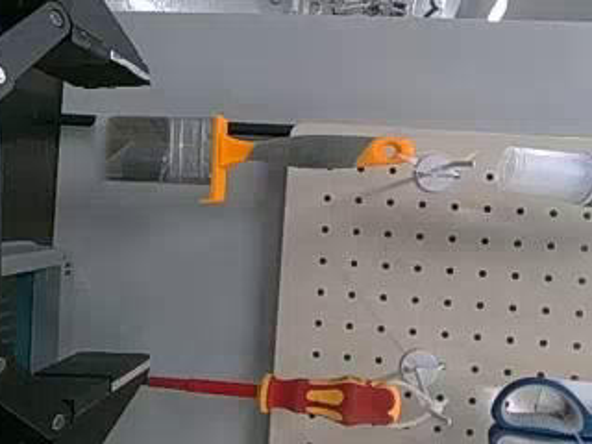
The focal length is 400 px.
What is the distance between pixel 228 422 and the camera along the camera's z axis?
418 mm

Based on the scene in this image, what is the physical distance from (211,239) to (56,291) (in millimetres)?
168

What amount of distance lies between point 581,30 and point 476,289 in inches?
10.62

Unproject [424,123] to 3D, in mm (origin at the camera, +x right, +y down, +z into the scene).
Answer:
(126, -97, 384)

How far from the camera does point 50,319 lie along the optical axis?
43.4 centimetres

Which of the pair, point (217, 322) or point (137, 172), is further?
point (217, 322)

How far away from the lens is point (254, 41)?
41.7 centimetres

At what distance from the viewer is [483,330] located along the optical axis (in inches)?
13.53

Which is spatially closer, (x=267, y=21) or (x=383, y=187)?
(x=383, y=187)

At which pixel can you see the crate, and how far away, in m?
[26,306], 0.425 m

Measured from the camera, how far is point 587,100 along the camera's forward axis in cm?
35.5

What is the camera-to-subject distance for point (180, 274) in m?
0.429

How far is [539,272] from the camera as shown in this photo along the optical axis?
1.103ft

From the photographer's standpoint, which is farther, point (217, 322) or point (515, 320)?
point (217, 322)

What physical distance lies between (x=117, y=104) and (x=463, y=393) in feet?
1.472

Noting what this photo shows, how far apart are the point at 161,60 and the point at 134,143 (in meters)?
0.172

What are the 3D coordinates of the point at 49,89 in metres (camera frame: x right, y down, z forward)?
(-0.256, -0.139, 0.448)

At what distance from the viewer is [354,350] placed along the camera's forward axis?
14.36 inches
